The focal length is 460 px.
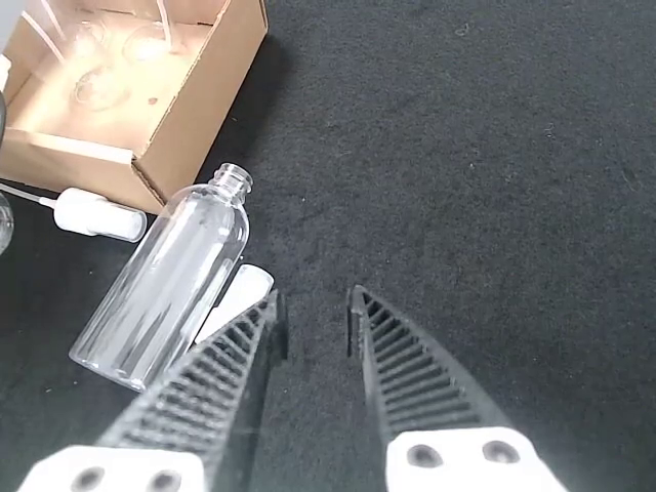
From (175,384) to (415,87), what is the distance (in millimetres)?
212

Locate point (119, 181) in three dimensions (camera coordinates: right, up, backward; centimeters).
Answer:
(-9.2, 2.6, -21.1)

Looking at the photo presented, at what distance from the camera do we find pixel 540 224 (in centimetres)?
21.4

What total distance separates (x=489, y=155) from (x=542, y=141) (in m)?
0.027

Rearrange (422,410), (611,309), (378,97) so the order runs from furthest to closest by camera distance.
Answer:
(378,97) > (611,309) > (422,410)

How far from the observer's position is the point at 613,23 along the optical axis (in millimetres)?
264

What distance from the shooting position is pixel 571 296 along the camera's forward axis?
0.198 meters

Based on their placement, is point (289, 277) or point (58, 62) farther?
point (58, 62)

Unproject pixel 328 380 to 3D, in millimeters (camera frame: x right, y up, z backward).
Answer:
(3, -58, -193)

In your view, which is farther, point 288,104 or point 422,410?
point 288,104

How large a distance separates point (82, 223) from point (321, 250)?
0.384 feet

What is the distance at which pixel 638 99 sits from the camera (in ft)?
0.785

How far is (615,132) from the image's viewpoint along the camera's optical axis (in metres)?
0.232

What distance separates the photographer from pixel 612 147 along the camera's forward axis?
228 millimetres

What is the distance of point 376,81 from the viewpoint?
26.2 cm

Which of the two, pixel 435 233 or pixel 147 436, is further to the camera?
pixel 435 233

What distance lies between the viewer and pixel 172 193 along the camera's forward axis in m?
0.216

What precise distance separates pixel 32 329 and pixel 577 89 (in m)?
0.296

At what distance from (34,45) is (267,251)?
195 millimetres

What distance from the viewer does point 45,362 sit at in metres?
0.209

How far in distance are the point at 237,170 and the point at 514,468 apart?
168mm

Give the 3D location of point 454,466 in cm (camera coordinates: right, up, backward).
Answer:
(2.0, -3.4, -7.1)

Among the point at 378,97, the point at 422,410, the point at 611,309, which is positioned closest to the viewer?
the point at 422,410
